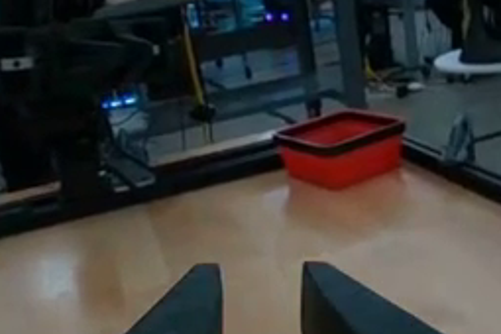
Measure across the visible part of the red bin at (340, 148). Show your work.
Real span ≈ 13.5 cm
Edges: (286, 167), (403, 128)
Span in the image = √((403 − 286)² + (167 − 128)²) = 123 px
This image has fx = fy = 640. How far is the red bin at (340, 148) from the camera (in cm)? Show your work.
Distance = focal length × real span / span in the image = 640 × 13.5 / 123 = 70.2 cm
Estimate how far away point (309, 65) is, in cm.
340.2
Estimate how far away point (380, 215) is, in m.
0.60
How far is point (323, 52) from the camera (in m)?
3.48
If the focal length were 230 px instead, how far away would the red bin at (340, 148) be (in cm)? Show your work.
Distance = focal length × real span / span in the image = 230 × 13.5 / 123 = 25.2 cm
